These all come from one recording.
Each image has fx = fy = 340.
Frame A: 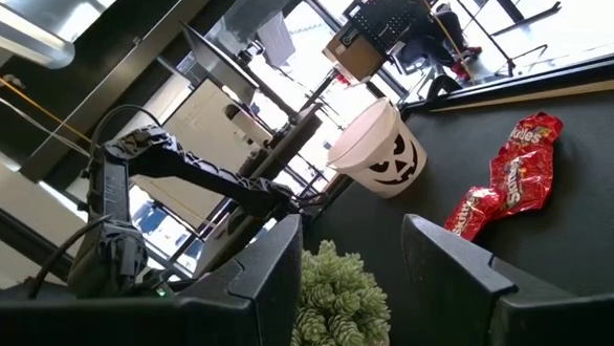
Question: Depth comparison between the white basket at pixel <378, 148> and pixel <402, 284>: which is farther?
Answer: Out of the white basket at pixel <378, 148> and pixel <402, 284>, the one further from the camera is the white basket at pixel <378, 148>.

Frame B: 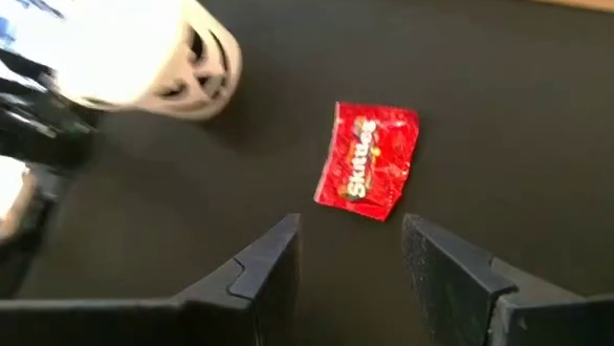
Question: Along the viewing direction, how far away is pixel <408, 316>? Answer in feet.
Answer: From where the picture was taken, pixel <408, 316> is about 0.8 ft away.

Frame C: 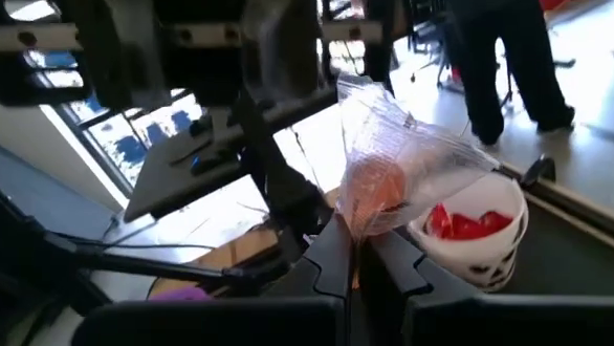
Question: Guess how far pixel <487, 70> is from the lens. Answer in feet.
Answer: From where the picture was taken, pixel <487, 70> is about 6.3 ft away.

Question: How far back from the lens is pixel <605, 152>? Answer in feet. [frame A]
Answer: Relative to the camera, pixel <605, 152> sits at a depth of 0.9 ft.

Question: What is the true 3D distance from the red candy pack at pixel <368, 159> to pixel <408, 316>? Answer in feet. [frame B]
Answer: The red candy pack at pixel <368, 159> and pixel <408, 316> are 0.4 ft apart.

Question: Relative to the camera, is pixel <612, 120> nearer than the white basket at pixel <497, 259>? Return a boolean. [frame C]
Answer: False

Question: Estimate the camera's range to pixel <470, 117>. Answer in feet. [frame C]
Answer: The z-distance from the camera to pixel <470, 117> is 7.0 ft.

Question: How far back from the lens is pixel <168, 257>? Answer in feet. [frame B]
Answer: From the lens, pixel <168, 257> is about 1.2 ft away.

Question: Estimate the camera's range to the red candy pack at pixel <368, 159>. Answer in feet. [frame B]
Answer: From the look of it, the red candy pack at pixel <368, 159> is 0.9 ft from the camera.

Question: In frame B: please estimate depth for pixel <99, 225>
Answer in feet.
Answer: Measured from the camera, pixel <99, 225> is 1.5 ft away.

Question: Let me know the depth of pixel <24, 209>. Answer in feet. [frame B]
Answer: Pixel <24, 209> appears at a camera distance of 1.8 ft.

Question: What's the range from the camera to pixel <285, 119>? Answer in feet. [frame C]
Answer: Pixel <285, 119> sits 3.3 ft from the camera.

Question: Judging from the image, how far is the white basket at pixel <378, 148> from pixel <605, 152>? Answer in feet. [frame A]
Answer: The vector from the white basket at pixel <378, 148> to pixel <605, 152> has a length of 0.9 ft.

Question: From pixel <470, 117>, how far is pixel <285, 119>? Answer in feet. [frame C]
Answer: Taking depth into account, pixel <470, 117> and pixel <285, 119> are 5.3 ft apart.

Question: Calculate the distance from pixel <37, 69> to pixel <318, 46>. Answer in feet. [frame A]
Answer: The estimated distance from pixel <318, 46> to pixel <37, 69> is 8.8 ft.

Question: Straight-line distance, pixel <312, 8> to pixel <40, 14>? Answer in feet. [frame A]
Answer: The estimated distance from pixel <40, 14> to pixel <312, 8> is 7.8 ft.

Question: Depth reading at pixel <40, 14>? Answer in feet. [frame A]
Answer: The estimated depth of pixel <40, 14> from the camera is 9.6 ft.

